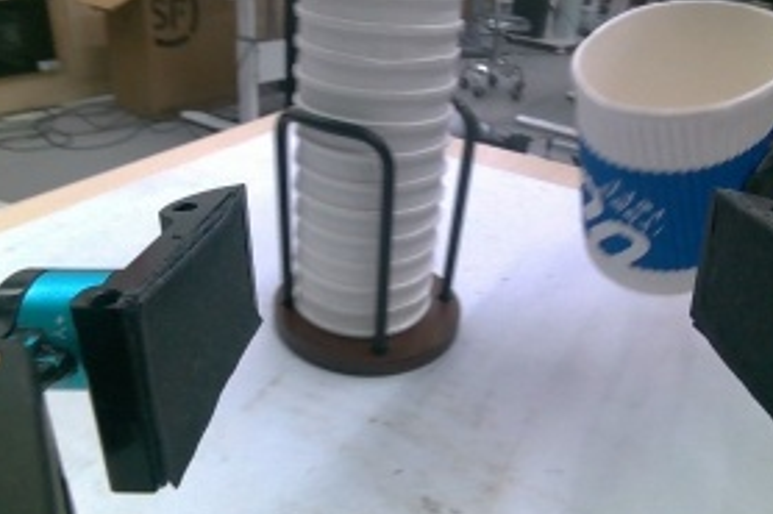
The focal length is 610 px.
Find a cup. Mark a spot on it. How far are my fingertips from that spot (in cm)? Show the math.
Where the fingertips would meet: at (471, 255), depth ≈ 11.4 cm
Cup: at (688, 65), depth ≈ 23.9 cm
Forward = object depth - fingertip depth = 23.9 - 11.4 = 12.5 cm
Right of the fingertips ≈ 9.7 cm
Down from the fingertips ≈ -6.7 cm
Straight-line distance = √(forward² + right² + down²) = √(12.5² + 9.7² + (-6.7)²) = 17.2 cm
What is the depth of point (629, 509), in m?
0.251
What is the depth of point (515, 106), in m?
3.201
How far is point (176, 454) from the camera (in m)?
0.074
